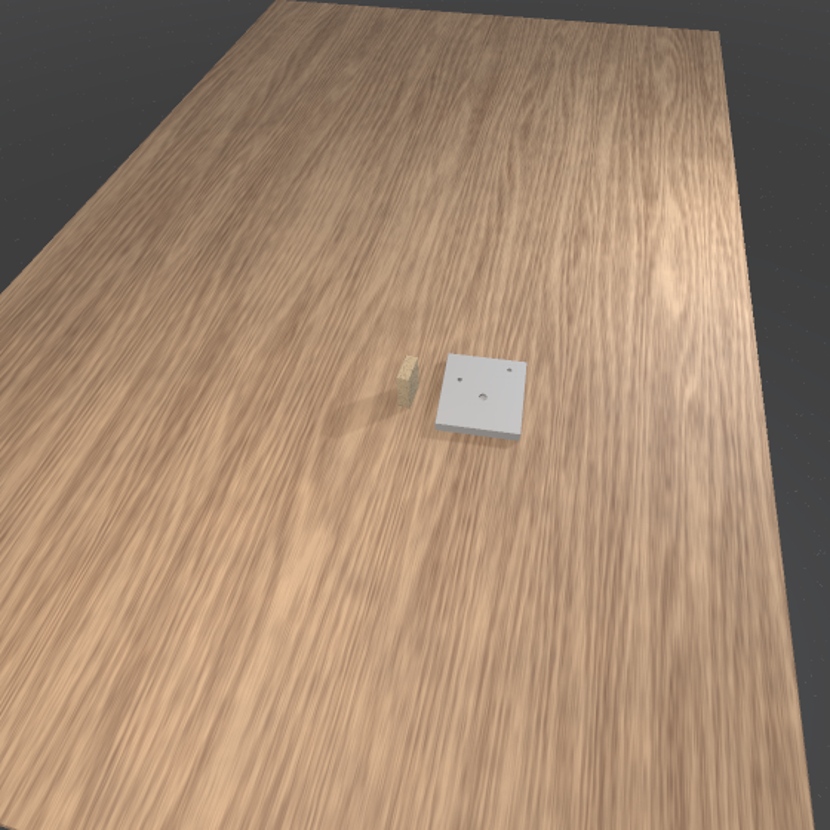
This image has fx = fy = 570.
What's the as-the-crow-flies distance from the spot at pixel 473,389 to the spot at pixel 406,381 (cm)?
9.5
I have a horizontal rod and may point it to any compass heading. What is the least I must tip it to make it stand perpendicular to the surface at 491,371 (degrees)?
90
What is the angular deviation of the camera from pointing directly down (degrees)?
35
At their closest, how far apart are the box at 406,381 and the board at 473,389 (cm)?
3.1
